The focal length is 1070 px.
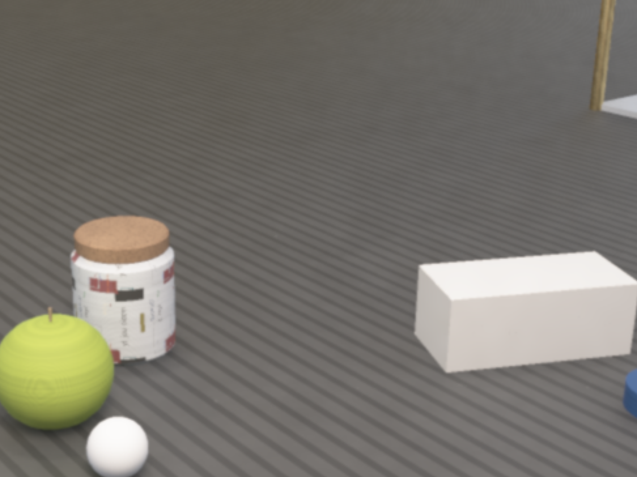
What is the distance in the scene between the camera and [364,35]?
7.698ft

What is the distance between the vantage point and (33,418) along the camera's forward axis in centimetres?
72.6

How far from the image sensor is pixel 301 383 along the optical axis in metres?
0.83

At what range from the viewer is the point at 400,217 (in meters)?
1.21

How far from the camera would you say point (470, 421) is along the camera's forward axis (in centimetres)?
78.4

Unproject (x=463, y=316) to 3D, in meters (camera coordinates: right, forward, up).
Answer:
(0.113, 0.840, -0.061)

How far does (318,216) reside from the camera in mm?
1205

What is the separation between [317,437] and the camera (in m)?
0.76

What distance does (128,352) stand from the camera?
839 millimetres

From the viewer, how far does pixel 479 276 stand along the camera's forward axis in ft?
2.88

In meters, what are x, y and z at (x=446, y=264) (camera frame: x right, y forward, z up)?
(0.107, 0.899, -0.022)

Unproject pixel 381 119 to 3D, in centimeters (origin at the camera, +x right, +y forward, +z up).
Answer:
(9.6, 163.6, 18.2)
